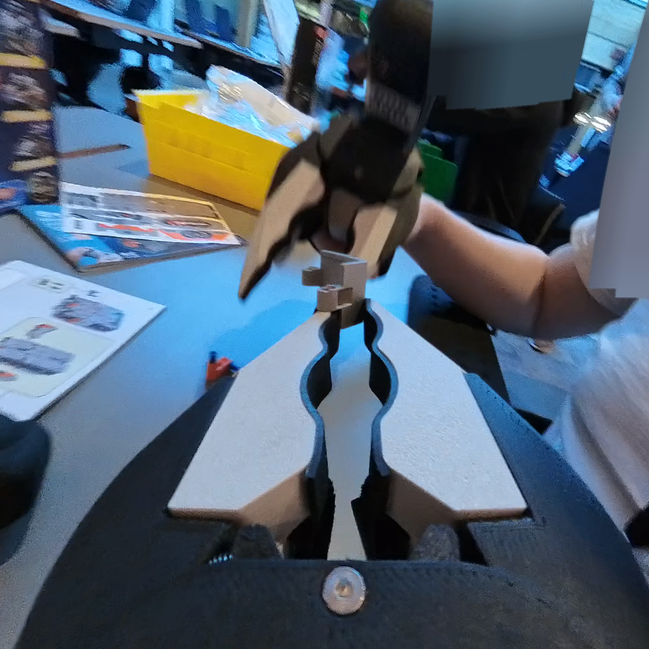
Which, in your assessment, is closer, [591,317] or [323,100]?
[591,317]

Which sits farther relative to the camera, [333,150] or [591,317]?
[591,317]

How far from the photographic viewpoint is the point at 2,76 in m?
0.33

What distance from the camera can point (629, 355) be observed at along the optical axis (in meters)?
0.25

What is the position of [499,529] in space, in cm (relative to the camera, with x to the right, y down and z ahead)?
(3.0, 3.5, 5.7)

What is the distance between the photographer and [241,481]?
0.07 metres

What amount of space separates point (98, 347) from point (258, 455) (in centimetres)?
24.5

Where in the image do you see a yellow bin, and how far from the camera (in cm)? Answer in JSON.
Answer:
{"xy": [208, 159], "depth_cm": 53.6}

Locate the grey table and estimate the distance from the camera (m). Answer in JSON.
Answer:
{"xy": [185, 327], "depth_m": 0.314}

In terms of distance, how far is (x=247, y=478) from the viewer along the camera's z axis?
70mm

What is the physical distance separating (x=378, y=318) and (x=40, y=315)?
0.28 metres

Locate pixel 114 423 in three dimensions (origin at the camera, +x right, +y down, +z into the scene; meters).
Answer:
(-0.125, 0.060, 0.227)

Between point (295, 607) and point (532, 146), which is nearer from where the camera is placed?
point (295, 607)

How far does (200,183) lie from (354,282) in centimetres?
50.2

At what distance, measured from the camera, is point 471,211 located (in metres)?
1.07

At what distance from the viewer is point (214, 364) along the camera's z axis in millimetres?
267

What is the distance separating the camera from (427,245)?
362 mm

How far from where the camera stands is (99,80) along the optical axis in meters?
3.55

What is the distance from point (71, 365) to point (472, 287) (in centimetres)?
35.8
